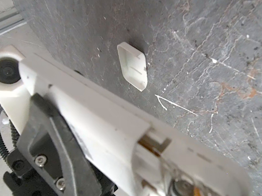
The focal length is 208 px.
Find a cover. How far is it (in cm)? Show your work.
Location: (132, 67)
Edges: (129, 44), (139, 90)
Size in pixels = √((139 - 129)² + (90 - 44)²) = 47 px
Real size ≈ 6.1 cm
Depth = focal length · real size / size in pixels = 208 · 6.1 / 47 = 27.0 cm
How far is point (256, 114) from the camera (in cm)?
17.8
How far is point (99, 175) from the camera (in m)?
0.141
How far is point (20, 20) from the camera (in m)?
0.599
